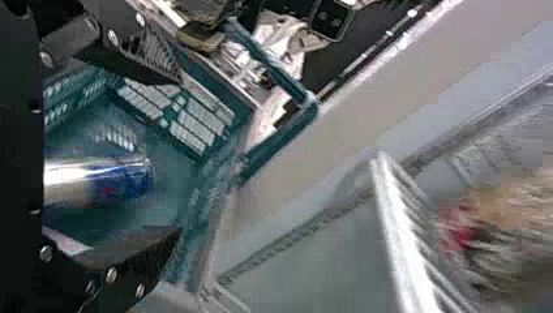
Compute the depth of pixel (x=249, y=210) in camera coordinates. Measure in meters. A rough figure will do.
=> roughly 0.32 meters
is pixel (x=248, y=288) more distant from the lens than pixel (x=449, y=31)
=> yes
Which has the lower depth value, pixel (x=320, y=227) or pixel (x=510, y=76)?
=> pixel (x=510, y=76)
Estimate how far from the lens pixel (x=406, y=119) is. Measure in meters. A rough figure will do.
=> roughly 0.24 meters
Estimate how far from the lens pixel (x=526, y=111) is. Measure in meters. A rough figure will do.
=> roughly 0.22 meters
Between pixel (x=510, y=76) and pixel (x=406, y=119), how far is it? Measure in meters. A rough figure will do.
=> roughly 0.08 meters
